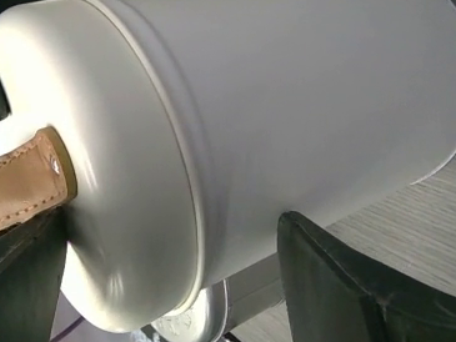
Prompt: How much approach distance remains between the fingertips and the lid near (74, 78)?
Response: Approx. 1.2cm.

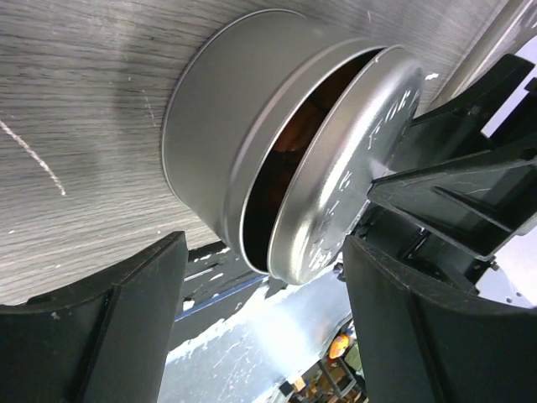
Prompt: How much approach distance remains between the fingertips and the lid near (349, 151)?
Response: Approx. 1.5cm.

